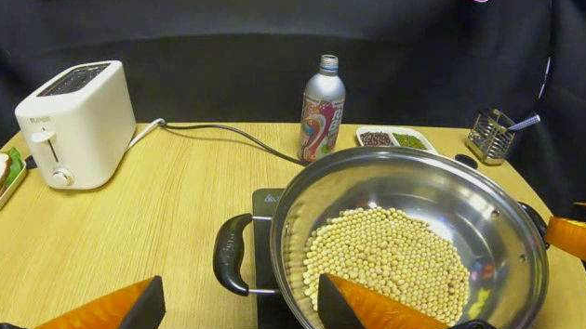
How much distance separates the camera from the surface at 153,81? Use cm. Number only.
53.6
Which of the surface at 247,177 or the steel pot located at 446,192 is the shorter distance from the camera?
steel pot located at 446,192
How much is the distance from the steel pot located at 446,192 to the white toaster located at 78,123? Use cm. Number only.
45.6
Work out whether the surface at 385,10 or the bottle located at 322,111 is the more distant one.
surface at 385,10
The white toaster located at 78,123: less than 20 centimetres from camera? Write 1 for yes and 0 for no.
0
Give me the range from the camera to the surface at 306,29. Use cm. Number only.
54.3
